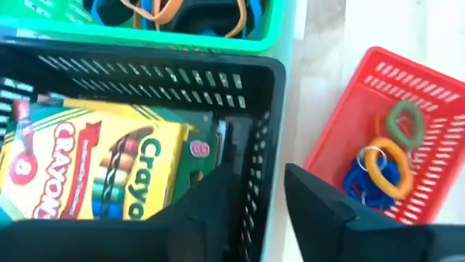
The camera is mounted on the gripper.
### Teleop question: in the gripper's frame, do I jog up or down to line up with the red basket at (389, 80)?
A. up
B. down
A

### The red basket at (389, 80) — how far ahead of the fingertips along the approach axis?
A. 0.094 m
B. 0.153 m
B

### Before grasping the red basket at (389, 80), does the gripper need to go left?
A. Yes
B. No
B

